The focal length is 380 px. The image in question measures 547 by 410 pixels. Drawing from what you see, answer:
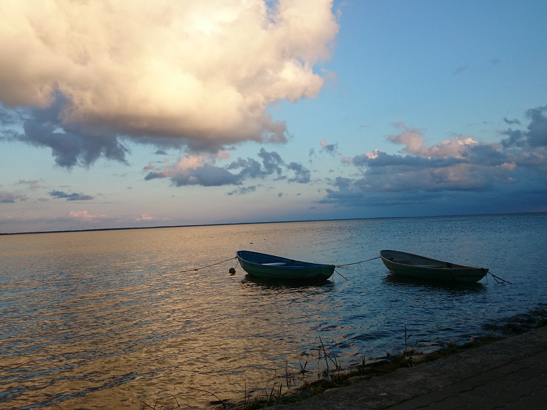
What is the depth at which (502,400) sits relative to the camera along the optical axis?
6326 millimetres

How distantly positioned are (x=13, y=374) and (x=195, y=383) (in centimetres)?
712

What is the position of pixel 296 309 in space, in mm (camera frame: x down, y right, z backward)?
(5968, 1289, -21929)

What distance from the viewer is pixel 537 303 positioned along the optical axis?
21179mm

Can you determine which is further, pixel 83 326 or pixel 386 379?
pixel 83 326

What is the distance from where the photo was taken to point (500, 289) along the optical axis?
84.1 feet

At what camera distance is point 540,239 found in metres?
64.5

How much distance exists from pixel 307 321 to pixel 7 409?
12.4 meters

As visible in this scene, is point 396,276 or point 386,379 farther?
point 396,276

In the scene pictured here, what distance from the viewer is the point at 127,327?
19.4m

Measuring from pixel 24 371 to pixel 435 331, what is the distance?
1611 cm

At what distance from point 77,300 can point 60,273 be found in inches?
786

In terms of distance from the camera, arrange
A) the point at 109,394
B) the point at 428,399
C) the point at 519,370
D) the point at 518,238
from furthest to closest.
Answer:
the point at 518,238 > the point at 109,394 > the point at 519,370 > the point at 428,399

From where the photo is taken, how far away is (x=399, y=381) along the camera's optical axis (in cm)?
741

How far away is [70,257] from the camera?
2653 inches

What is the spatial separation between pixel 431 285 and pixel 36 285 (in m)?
34.3

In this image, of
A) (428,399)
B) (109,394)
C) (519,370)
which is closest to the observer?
(428,399)

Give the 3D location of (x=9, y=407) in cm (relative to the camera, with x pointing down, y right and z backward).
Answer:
(584, -762, -1080)

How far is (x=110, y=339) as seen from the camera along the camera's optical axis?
687 inches

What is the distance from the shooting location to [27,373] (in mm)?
13443

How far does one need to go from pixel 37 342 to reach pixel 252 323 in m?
9.95

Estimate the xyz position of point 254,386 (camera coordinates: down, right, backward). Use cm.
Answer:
(527, -56, -1109)

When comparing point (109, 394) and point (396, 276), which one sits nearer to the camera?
point (109, 394)
